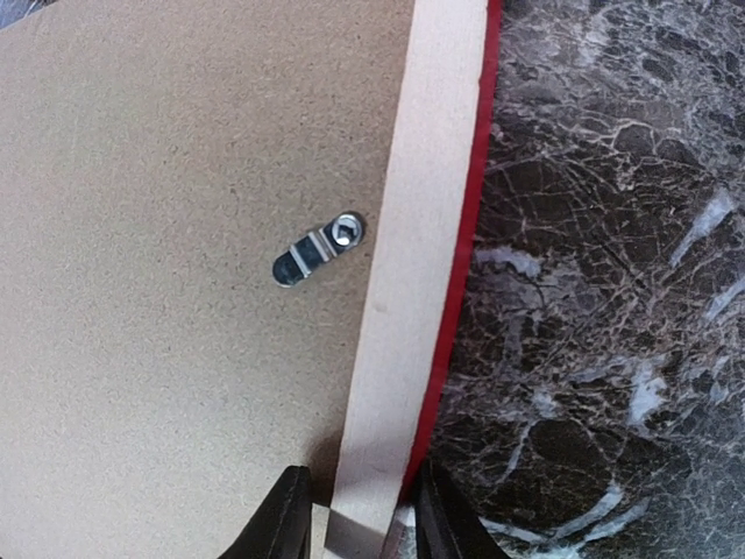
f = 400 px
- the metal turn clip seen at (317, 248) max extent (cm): 2.7
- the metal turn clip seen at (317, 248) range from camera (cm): 9.4
